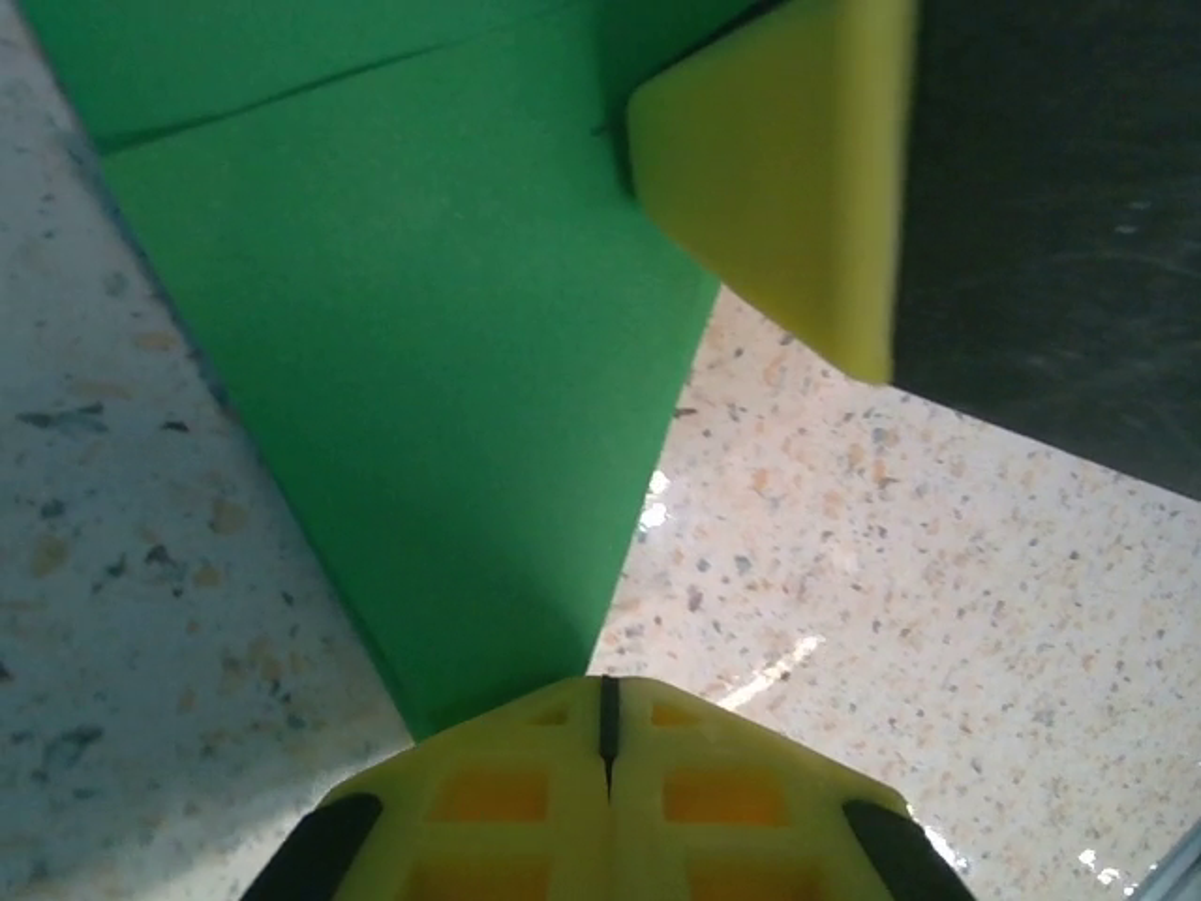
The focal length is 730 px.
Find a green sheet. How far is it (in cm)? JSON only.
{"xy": [415, 267], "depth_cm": 8.1}
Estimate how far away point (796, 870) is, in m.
0.057
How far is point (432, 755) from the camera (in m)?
0.070
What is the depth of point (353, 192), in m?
0.076
